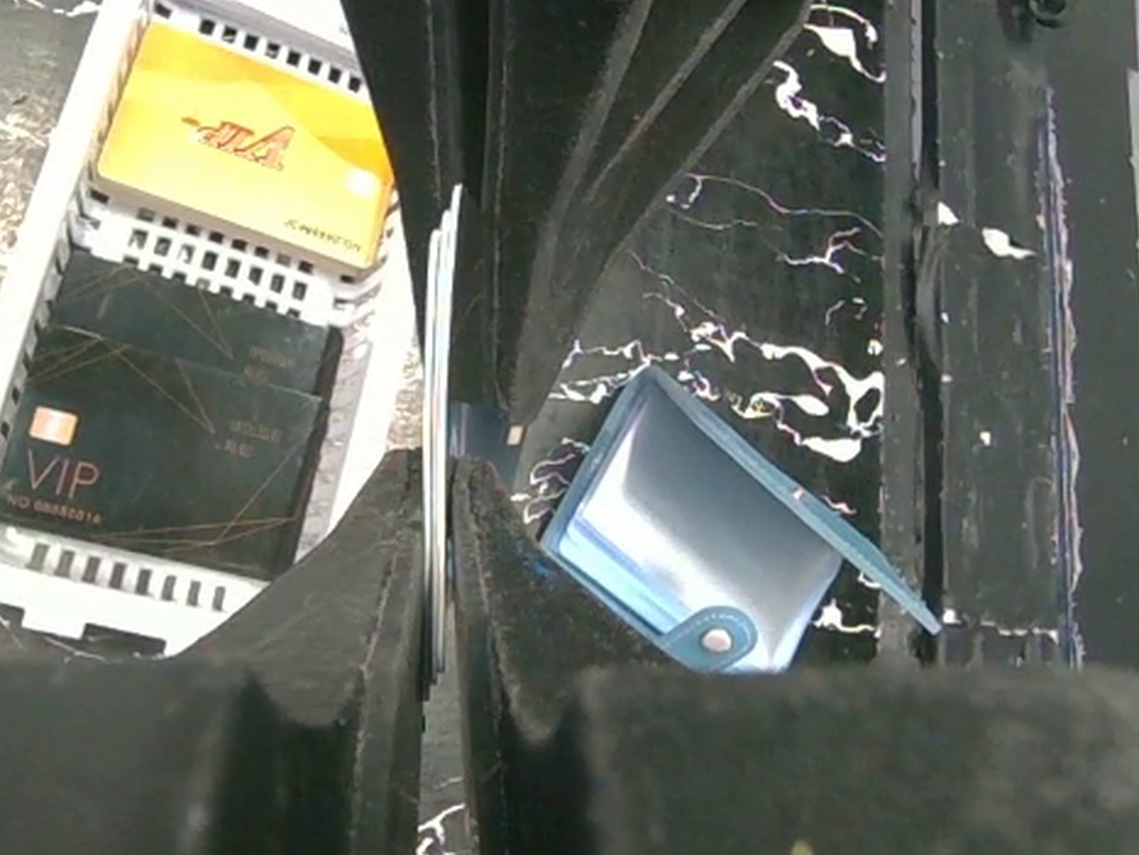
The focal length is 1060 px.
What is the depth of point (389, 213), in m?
0.337
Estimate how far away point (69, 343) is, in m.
0.298
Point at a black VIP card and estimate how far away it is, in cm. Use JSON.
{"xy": [157, 453], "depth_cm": 30.1}
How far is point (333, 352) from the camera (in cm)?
33.2
